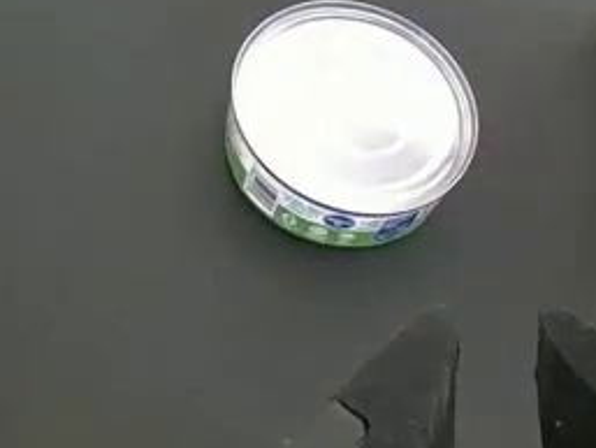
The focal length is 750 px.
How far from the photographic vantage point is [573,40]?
33.2 cm

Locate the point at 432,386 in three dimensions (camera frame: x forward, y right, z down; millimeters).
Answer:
(78, 14, 17)

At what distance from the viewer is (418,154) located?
0.249 metres

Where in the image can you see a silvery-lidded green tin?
[353, 119]

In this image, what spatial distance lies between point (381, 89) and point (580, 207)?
101 millimetres

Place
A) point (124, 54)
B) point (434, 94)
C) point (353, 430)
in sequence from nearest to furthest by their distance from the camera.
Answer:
point (353, 430) < point (434, 94) < point (124, 54)

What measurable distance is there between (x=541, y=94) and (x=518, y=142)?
0.030 m

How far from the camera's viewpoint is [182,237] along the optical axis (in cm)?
25.9

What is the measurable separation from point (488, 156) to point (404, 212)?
7.1 cm

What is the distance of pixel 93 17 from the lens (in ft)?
0.951

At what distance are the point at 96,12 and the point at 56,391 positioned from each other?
0.453ft

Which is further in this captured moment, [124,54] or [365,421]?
[124,54]

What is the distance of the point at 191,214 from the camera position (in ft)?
0.863

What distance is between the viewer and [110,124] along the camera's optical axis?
0.894 feet

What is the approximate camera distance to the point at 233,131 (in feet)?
0.831

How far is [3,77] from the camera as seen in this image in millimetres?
273

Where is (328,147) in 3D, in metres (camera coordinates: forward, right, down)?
(0.245, 0.010, -0.025)

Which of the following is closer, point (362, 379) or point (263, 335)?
point (362, 379)
